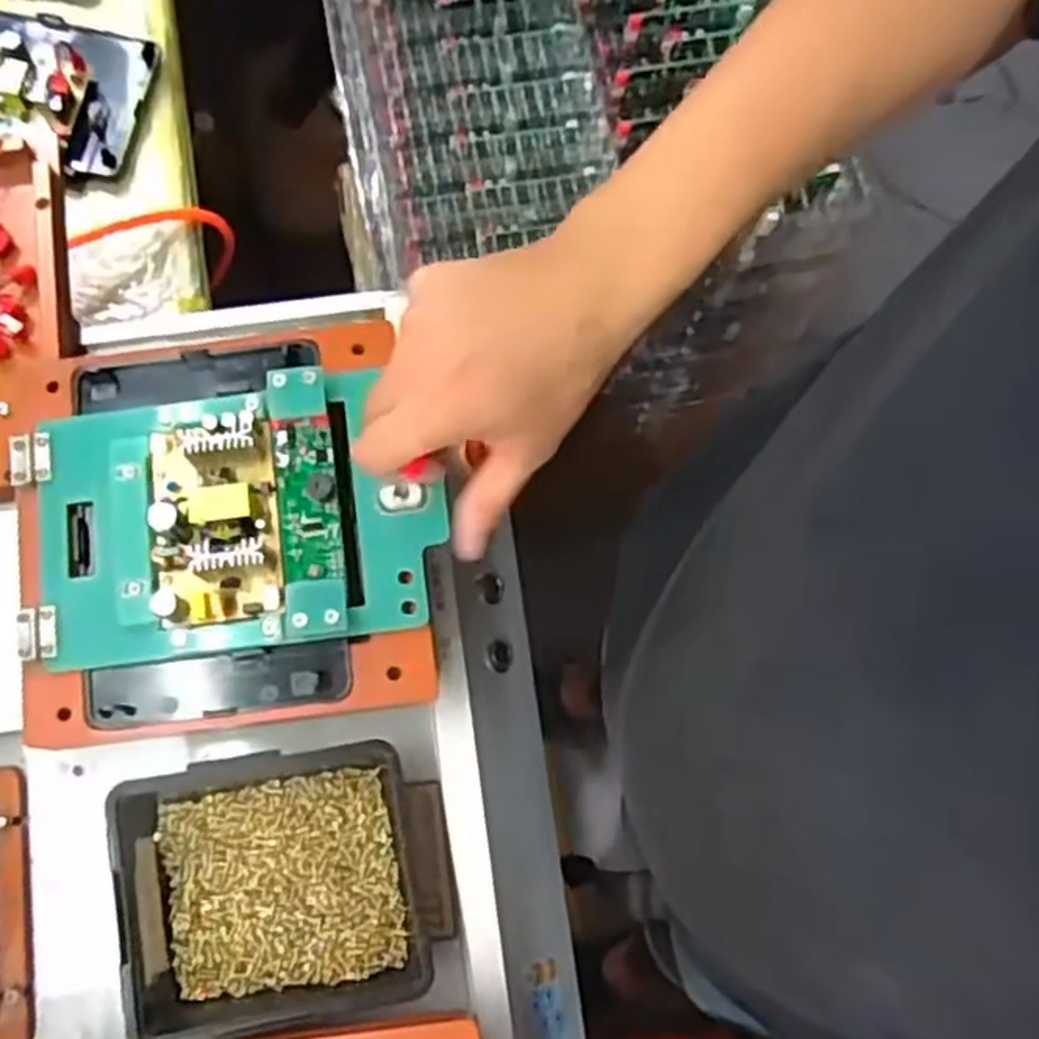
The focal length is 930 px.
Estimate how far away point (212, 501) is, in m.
0.43
